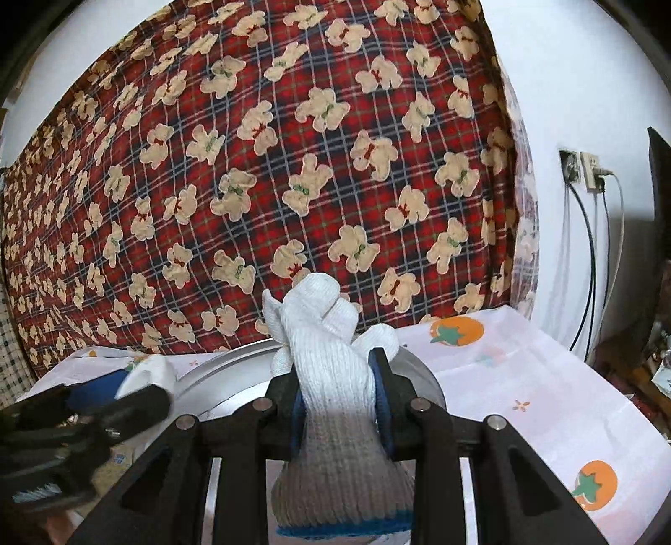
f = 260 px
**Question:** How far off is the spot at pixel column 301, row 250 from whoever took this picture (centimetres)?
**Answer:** ~36.9 centimetres

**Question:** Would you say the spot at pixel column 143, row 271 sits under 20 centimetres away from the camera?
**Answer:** No

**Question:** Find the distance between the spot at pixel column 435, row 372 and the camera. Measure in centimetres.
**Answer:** ~29.5 centimetres

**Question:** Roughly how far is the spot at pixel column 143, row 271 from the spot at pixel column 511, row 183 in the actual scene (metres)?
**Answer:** ~0.632 metres

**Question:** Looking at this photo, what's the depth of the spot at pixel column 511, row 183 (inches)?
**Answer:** ~12.3 inches

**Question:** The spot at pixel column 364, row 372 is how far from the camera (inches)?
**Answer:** ~3.9 inches

